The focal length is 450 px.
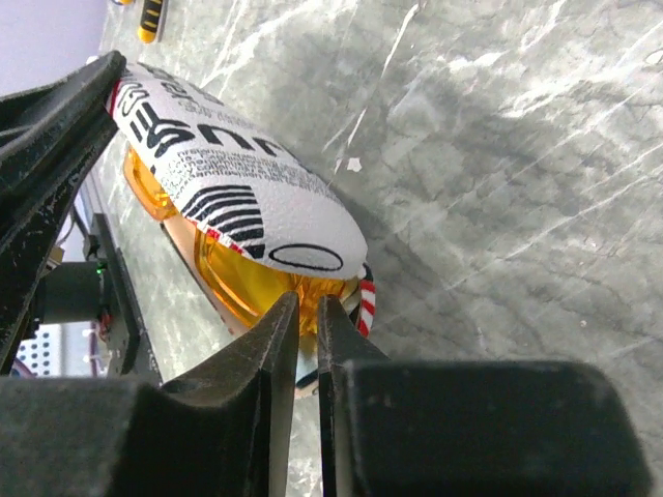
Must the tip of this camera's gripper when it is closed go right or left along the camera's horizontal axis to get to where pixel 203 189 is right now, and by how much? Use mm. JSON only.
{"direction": "left", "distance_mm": 25}

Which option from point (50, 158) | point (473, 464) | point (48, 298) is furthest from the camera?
point (48, 298)

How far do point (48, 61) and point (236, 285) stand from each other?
22.22 inches

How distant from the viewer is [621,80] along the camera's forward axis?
11.1 cm

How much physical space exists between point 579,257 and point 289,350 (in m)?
0.080

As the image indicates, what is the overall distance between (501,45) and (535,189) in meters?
0.046

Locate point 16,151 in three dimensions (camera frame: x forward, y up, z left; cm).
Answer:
(13.5, 3.0, 9.6)

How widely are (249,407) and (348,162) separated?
0.462 ft

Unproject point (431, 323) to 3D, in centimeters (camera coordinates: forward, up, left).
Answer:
(15.5, -2.6, -3.4)

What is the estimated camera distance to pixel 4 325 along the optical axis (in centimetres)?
13.9

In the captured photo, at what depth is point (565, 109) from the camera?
0.121 m

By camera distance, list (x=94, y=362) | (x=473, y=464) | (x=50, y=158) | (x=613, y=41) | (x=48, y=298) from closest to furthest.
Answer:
(x=473, y=464) → (x=613, y=41) → (x=50, y=158) → (x=48, y=298) → (x=94, y=362)

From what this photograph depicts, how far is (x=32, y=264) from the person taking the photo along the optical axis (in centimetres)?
14.5

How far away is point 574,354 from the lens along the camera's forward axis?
0.119 m

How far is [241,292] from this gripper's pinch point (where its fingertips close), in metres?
0.038

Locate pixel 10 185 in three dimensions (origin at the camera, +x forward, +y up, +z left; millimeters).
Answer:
(135, 19, 98)

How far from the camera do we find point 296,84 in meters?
0.219

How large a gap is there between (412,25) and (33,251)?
15.2cm

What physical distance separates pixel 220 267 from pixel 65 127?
7.2 cm

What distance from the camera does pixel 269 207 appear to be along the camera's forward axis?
0.118 m

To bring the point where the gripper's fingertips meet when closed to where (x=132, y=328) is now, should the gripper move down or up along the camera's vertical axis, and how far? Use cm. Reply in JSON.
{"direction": "down", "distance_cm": 5.5}

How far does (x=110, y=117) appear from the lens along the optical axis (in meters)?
0.152

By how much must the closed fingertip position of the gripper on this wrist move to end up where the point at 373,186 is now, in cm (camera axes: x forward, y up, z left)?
(2.8, 4.2, -2.4)

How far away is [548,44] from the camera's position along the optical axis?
125 millimetres

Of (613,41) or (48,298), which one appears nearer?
(613,41)

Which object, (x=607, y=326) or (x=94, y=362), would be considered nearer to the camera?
(x=607, y=326)

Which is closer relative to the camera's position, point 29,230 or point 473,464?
point 473,464
